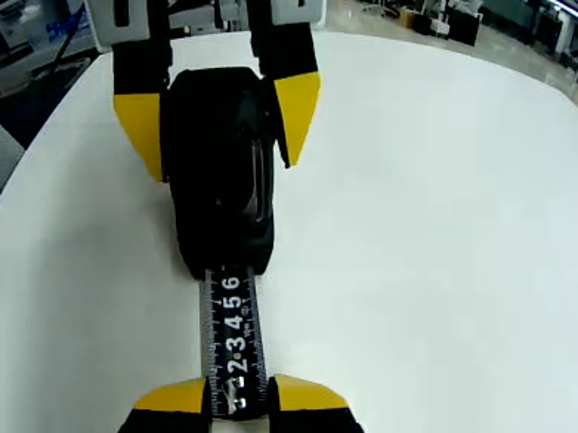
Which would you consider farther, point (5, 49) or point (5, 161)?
point (5, 49)

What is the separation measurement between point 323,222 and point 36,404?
0.19 meters

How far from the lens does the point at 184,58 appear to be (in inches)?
14.10

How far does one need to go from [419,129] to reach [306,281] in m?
0.20

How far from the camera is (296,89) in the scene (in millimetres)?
126

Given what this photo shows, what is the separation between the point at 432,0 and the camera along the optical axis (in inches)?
124.59

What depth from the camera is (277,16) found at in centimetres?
10.7

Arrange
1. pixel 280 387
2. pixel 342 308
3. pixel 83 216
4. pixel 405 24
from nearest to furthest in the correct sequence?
pixel 280 387 < pixel 342 308 < pixel 83 216 < pixel 405 24

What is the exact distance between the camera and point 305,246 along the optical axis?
0.565 ft

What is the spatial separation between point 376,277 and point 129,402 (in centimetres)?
13.8

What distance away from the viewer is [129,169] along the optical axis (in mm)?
205

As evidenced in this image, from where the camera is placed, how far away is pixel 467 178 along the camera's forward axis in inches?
9.12

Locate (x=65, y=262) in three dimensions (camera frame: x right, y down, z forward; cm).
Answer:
(-13.0, 2.6, 14.8)

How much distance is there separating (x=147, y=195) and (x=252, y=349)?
12.6 cm

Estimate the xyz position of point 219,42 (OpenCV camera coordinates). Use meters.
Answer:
(-0.095, -0.265, 0.409)

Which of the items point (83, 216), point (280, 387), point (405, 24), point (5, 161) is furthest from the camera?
point (405, 24)

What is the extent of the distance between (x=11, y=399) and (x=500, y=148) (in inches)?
17.64

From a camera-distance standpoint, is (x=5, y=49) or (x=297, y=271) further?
(x=5, y=49)

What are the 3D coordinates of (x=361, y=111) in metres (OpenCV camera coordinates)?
(0.071, -0.100, 0.282)

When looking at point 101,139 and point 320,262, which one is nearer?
point 320,262

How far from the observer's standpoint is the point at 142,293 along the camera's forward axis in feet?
0.47

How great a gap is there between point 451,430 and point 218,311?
12.8 centimetres

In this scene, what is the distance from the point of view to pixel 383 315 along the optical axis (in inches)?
5.81
